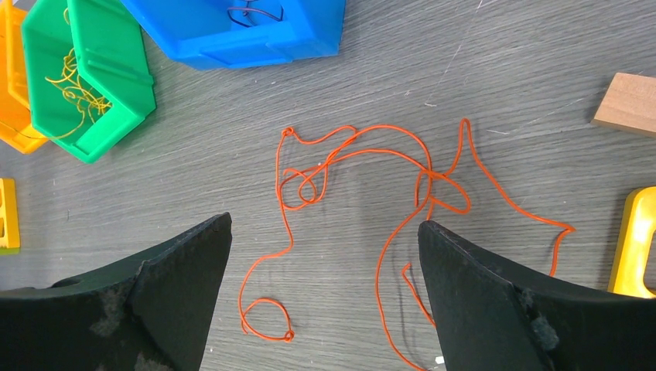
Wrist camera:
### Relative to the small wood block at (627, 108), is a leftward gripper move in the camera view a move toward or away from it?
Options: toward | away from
away from

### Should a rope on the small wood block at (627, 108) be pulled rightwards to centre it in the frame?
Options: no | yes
no

